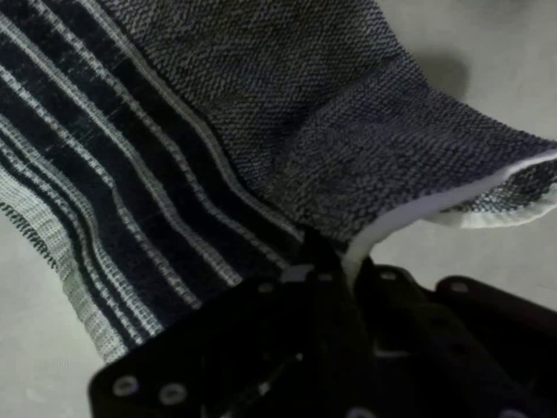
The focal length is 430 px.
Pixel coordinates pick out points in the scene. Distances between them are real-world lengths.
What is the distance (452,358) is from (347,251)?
6.4cm

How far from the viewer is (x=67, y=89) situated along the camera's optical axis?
8.55 inches

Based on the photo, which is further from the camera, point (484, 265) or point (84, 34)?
point (484, 265)

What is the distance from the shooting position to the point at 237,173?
22.8 centimetres

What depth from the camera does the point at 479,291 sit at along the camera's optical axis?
12.1 cm

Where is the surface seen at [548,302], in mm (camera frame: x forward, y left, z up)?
(383, -235, -82)

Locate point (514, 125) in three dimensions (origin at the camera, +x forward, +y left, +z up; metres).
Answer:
(0.324, -0.174, 0.062)

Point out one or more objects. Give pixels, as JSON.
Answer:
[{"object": "striped band", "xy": [78, 144]}]

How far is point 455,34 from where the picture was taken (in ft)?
0.960

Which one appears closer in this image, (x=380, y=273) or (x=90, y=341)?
(x=380, y=273)

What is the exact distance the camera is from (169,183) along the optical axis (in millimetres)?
231

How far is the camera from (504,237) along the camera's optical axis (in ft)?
1.152

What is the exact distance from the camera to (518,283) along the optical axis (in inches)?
14.49

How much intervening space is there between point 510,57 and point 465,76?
36mm

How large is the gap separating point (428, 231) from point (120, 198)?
0.225 meters

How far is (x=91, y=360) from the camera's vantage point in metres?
0.283

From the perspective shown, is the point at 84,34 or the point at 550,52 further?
the point at 550,52

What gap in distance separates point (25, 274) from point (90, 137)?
0.103m
